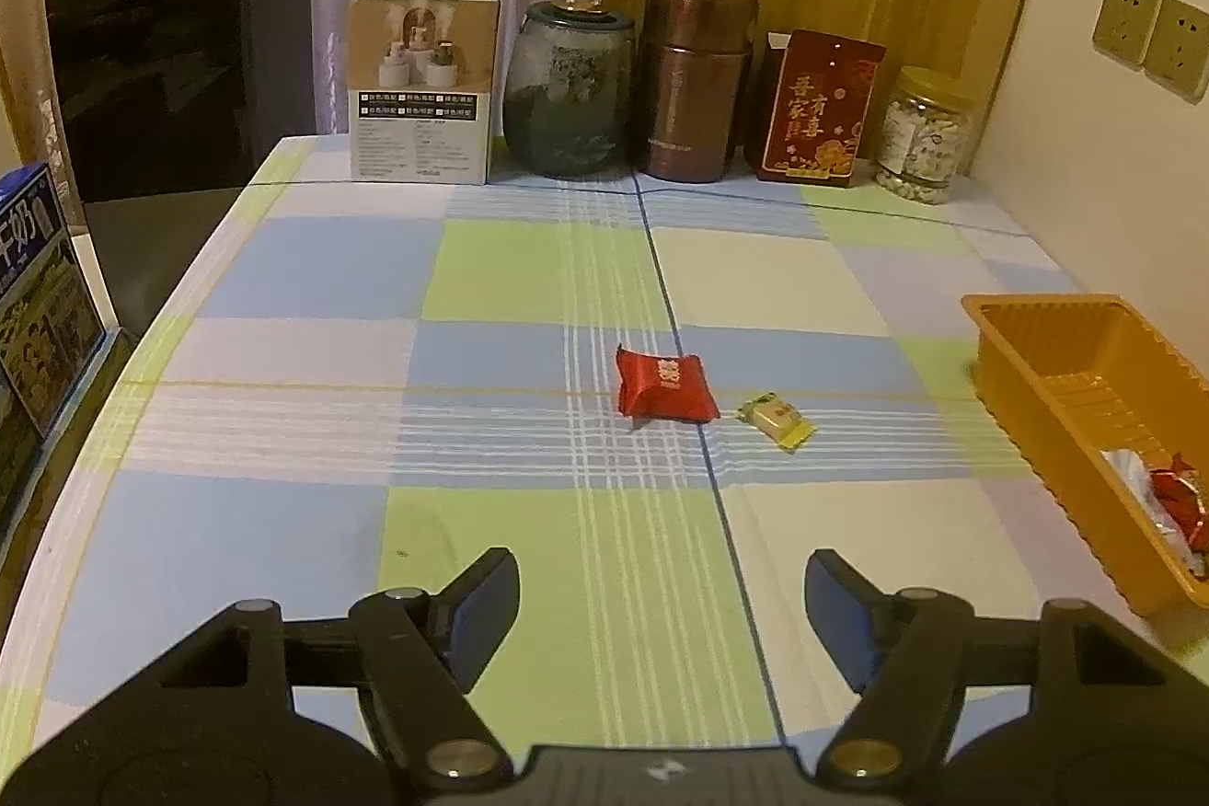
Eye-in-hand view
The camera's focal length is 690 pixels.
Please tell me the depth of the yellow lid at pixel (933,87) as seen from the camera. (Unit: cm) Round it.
65 cm, roughly.

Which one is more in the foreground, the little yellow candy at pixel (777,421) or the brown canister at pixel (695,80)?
The little yellow candy is the nearer one.

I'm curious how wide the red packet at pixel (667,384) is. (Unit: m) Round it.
Roughly 0.04 m.

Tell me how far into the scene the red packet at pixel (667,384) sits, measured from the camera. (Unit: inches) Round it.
16 in or so.

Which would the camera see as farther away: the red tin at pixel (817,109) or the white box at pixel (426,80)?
My answer is the red tin.

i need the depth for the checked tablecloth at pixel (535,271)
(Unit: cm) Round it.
52 cm.

